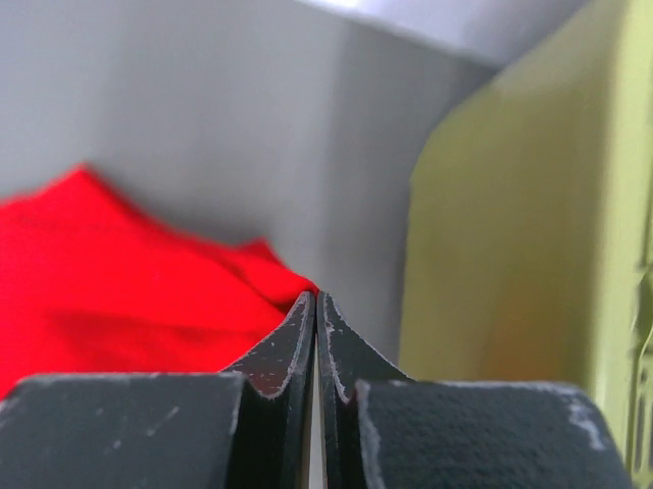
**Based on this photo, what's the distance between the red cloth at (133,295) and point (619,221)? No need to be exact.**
7 in

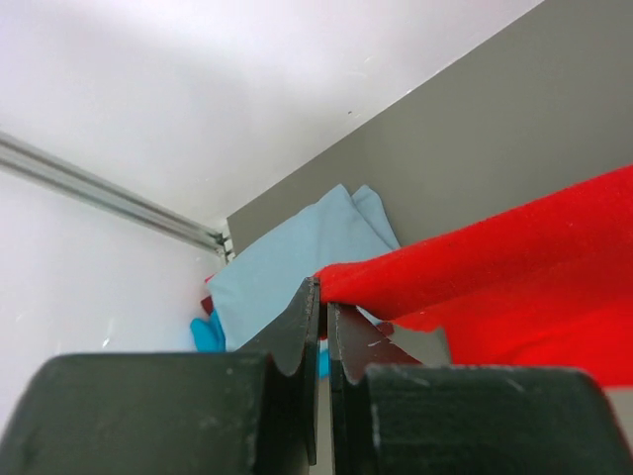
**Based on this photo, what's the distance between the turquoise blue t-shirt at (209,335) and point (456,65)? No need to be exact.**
21 in

